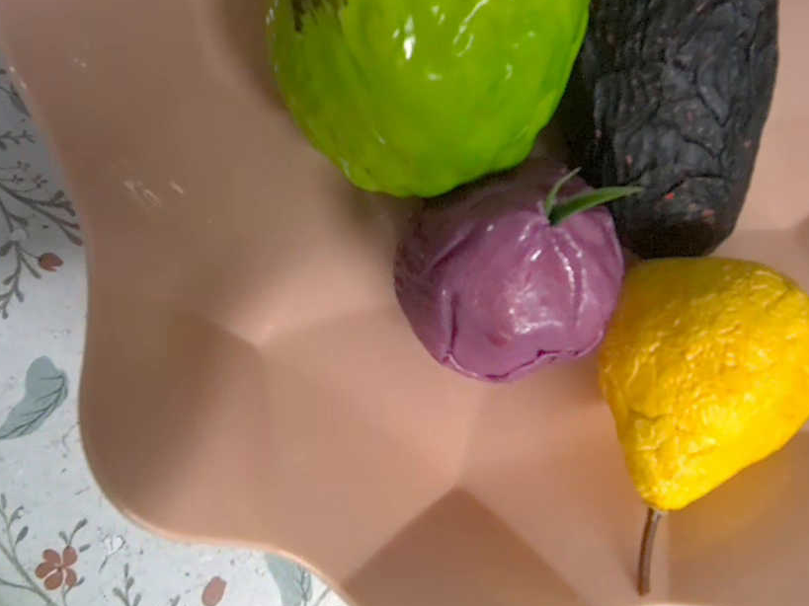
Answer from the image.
the small purple fruit at (510, 262) how wide
No need to be exact.
55 mm
Please determine how far apart the small purple fruit at (510, 262) and the dark avocado at (661, 113) are. No need to be exact.
52 mm
